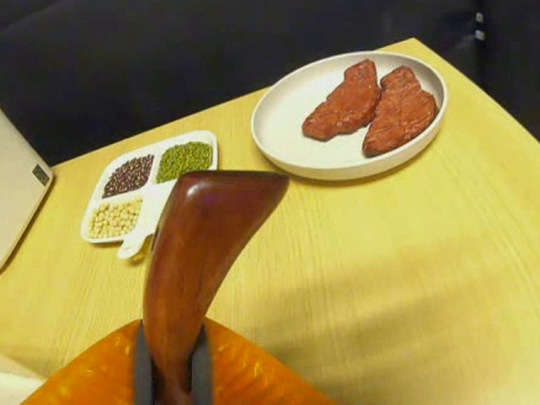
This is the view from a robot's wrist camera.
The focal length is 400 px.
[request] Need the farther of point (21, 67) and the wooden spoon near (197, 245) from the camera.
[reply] point (21, 67)
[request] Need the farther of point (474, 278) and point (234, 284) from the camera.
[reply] point (234, 284)
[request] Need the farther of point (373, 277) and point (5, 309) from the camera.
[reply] point (5, 309)
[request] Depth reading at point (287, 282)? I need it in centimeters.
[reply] 27.5 centimetres
